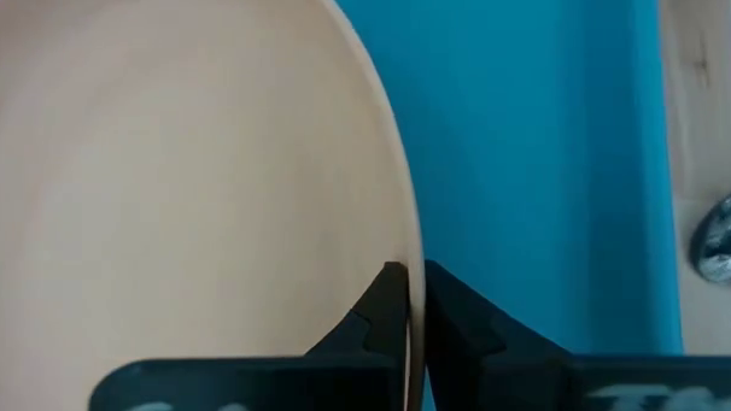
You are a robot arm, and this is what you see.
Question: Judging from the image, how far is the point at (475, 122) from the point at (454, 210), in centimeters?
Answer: 4.0

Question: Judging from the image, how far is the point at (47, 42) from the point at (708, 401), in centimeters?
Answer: 21.6

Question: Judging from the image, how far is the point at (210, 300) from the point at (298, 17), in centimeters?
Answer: 10.3

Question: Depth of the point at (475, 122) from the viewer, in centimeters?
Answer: 16.7

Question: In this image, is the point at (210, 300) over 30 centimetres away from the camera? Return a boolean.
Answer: false

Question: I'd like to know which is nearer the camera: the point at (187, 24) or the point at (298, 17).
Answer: point at (298, 17)

